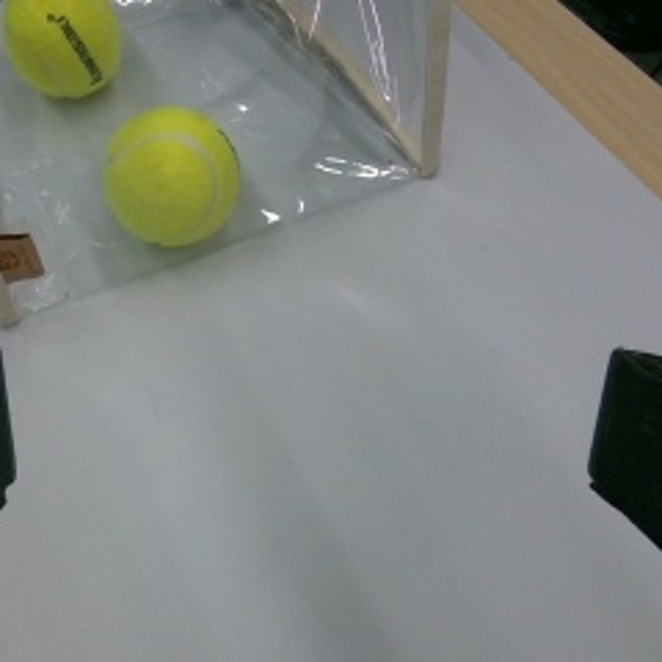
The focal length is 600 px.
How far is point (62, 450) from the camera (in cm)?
26.2
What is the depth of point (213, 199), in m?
0.28
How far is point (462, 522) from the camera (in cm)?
24.5
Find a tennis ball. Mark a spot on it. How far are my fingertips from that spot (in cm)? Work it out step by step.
Where the fingertips would meet: at (297, 365), depth ≈ 11.2 cm
Tennis ball: at (62, 34), depth ≈ 32.7 cm
Ahead = object depth - fingertip depth = 32.7 - 11.2 = 21.5 cm
Right of the fingertips ≈ -11.2 cm
Down from the fingertips ≈ -16.9 cm
Straight-line distance = sqrt(ahead^2 + right^2 + down^2) = sqrt(21.5^2 + (-11.2)^2 + (-16.9)^2) = 29.6 cm
